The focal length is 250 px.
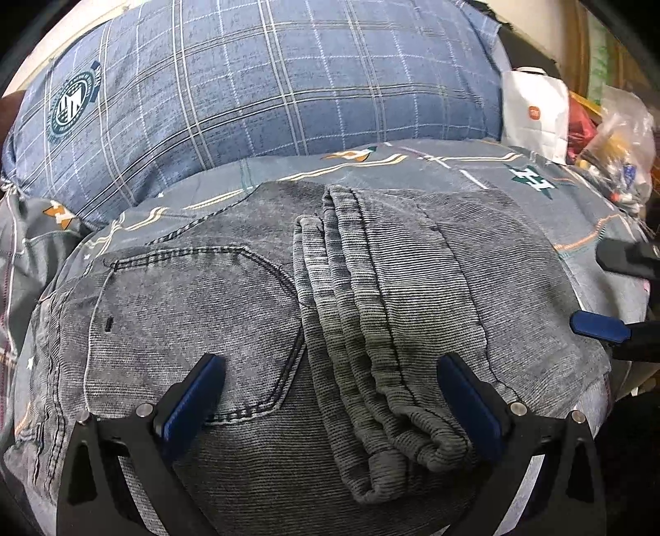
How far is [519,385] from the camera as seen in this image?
0.09 meters

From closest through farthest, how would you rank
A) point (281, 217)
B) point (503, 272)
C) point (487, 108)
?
point (503, 272) < point (281, 217) < point (487, 108)

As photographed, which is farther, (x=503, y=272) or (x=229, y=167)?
(x=229, y=167)

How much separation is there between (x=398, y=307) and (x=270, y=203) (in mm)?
125

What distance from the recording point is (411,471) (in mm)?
72

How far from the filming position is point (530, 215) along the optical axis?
19.8cm

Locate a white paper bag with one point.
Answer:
[534, 116]

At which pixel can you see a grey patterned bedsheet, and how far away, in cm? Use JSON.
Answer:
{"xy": [454, 165], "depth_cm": 27.3}

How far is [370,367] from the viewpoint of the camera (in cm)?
10.0

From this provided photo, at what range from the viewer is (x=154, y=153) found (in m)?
0.29

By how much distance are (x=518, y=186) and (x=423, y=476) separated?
0.34 m

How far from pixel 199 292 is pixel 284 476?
9.7cm

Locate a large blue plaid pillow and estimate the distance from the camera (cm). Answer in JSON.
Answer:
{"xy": [256, 83], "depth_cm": 29.2}

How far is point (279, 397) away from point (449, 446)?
71 millimetres

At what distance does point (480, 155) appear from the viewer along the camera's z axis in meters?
0.32

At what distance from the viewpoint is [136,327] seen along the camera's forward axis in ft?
0.33

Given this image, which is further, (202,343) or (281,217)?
(281,217)

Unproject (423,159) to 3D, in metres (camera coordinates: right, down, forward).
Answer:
(0.125, -0.163, 0.286)

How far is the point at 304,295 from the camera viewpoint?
126 millimetres

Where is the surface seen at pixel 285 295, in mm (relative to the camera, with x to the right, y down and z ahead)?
(-22, 6, 127)
